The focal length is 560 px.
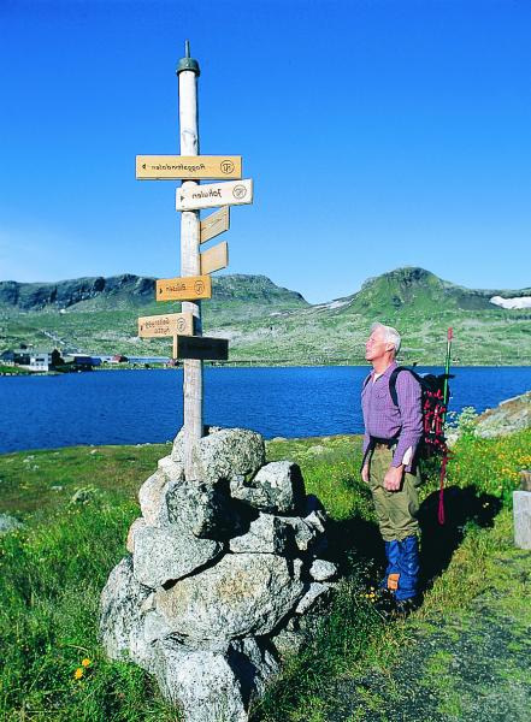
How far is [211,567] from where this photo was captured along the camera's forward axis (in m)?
5.96

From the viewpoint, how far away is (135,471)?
31672 millimetres

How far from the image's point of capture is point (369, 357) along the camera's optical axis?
695 cm

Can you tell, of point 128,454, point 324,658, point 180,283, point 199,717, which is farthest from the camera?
point 128,454

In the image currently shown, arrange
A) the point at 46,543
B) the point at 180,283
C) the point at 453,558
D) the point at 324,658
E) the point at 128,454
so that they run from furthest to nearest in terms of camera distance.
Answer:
the point at 128,454 → the point at 46,543 → the point at 453,558 → the point at 180,283 → the point at 324,658

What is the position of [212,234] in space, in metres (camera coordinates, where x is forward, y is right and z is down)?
(7.14, -0.68, -1.62)

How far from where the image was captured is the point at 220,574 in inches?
230

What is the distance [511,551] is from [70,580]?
6.82 m

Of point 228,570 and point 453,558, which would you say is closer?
point 228,570

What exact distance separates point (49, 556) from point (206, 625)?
4.93m

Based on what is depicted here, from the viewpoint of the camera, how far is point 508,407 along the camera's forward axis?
22.7m

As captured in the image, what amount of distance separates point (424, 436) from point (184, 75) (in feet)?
17.9

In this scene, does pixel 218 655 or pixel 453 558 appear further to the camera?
pixel 453 558

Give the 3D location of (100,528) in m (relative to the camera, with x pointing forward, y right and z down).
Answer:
(10.63, -3.13, 3.19)

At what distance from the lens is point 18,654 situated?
19.2ft

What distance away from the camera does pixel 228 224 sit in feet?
22.6

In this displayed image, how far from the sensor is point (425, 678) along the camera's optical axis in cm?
567

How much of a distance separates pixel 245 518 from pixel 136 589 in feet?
4.75

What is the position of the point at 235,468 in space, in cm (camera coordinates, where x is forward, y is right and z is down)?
(697, -37, 134)

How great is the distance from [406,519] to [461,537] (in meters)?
3.27

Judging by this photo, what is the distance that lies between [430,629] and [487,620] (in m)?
0.81

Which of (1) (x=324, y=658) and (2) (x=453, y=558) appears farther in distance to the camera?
(2) (x=453, y=558)

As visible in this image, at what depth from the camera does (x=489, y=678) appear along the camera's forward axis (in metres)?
5.66
